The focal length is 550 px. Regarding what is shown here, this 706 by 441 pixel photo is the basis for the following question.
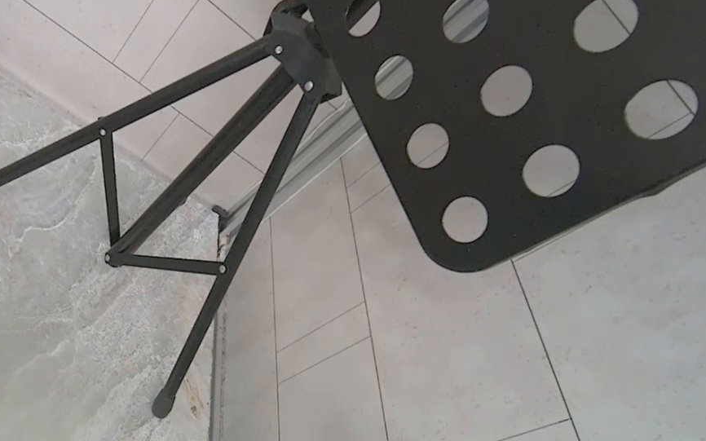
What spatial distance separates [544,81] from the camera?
0.997 ft

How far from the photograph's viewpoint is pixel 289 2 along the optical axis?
41.8cm

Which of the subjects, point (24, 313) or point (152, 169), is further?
point (152, 169)

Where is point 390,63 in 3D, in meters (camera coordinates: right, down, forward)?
(0.017, -0.085, 0.354)

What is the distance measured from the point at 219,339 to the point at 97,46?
14.07 inches

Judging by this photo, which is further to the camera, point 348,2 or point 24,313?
point 24,313

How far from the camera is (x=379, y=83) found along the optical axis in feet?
1.173

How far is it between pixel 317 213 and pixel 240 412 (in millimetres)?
240

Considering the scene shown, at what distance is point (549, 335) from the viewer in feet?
1.429

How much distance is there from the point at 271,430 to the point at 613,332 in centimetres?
31.3

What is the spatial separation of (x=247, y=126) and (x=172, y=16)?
0.218 meters

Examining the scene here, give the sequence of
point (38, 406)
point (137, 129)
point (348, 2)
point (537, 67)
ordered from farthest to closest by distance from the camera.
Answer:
point (137, 129) → point (38, 406) → point (348, 2) → point (537, 67)

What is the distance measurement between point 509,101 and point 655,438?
199mm

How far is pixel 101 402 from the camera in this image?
1.453 feet

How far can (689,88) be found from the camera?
0.281 metres

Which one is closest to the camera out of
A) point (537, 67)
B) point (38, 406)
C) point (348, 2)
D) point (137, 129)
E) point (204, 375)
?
point (537, 67)

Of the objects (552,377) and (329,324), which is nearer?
(552,377)

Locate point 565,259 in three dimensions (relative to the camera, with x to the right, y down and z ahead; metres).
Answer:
(0.140, 0.029, 0.455)

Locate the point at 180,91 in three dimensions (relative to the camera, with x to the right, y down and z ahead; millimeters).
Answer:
(-133, -93, 411)

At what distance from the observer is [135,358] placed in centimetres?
50.0

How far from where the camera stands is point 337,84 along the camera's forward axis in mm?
408

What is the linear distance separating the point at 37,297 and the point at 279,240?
33.3 cm

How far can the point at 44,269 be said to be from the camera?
0.462 meters
